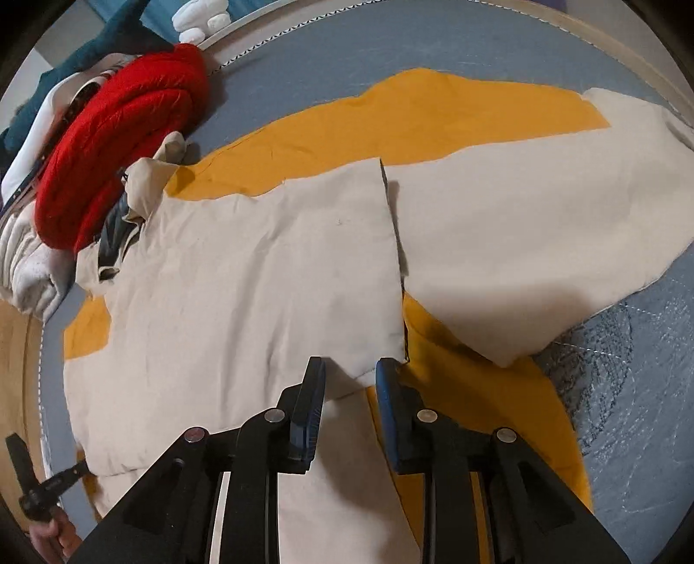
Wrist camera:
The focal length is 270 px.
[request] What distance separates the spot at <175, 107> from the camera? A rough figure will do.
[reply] ~33 centimetres
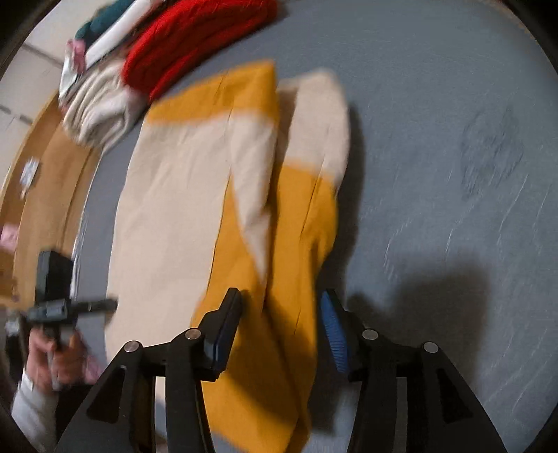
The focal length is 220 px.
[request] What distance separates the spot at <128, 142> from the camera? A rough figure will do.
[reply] ~58 centimetres
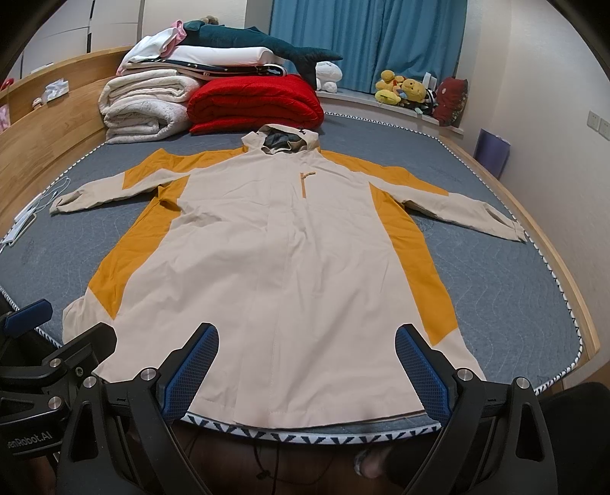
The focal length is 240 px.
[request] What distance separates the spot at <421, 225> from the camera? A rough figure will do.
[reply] ~50 centimetres
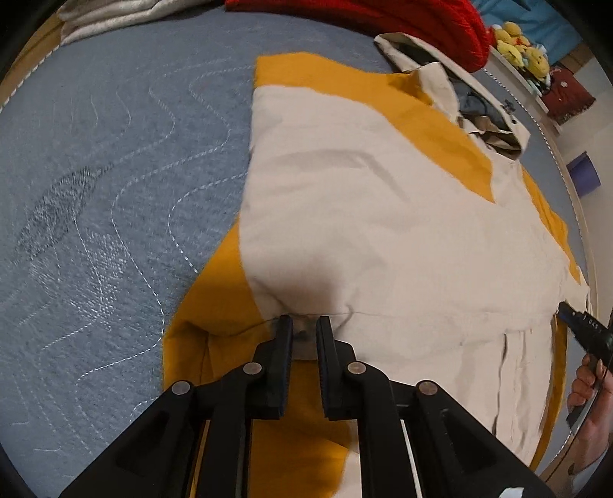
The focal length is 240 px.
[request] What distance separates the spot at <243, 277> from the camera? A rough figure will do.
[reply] ~12 centimetres
